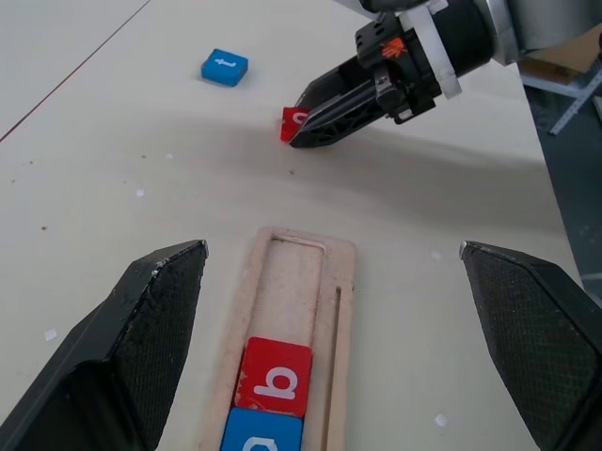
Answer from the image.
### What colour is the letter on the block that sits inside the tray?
White

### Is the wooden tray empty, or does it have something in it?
It is partly filled, with blocks at one end and empty space at the other.

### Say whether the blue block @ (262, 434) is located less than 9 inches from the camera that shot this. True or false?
True.

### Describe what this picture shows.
A robot gripper holds a small red block over a pale table, where a wooden tray holds a red and a blue lettered block and another blue block lies nearby.

